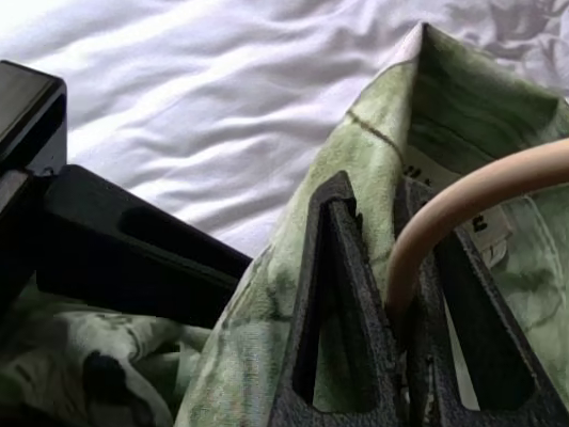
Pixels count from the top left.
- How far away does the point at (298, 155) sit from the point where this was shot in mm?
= 543
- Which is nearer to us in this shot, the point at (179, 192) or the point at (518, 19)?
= point at (179, 192)
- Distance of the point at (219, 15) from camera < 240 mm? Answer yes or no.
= no
